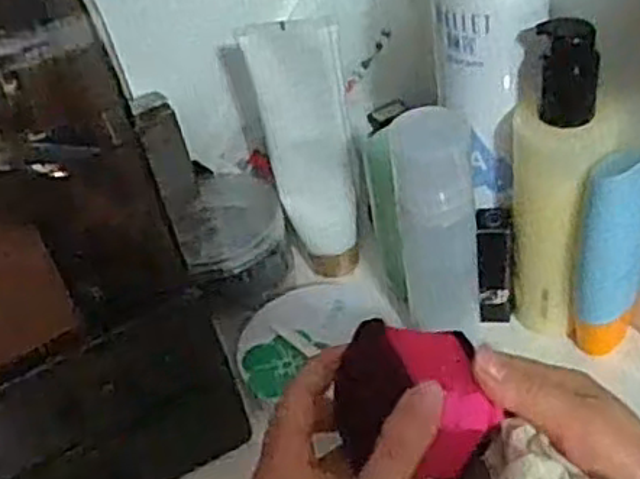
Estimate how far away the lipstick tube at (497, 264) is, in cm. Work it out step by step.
Endpoints: (495, 207), (494, 322)
Actual size ≈ 6.5 cm
Size in the image = √((495 − 494)² + (322 − 207)²) = 115 px
Focal length ≈ 860 px
Depth = focal length × actual size / size in the image = 860 × 6.5 / 115 = 48.6 cm
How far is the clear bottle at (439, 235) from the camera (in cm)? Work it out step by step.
Endpoints: (427, 107), (444, 331)
Actual size ≈ 12.0 cm
Size in the image = √((444 − 427)² + (331 − 107)²) = 225 px
Depth = focal length × actual size / size in the image = 860 × 12.0 / 225 = 45.9 cm
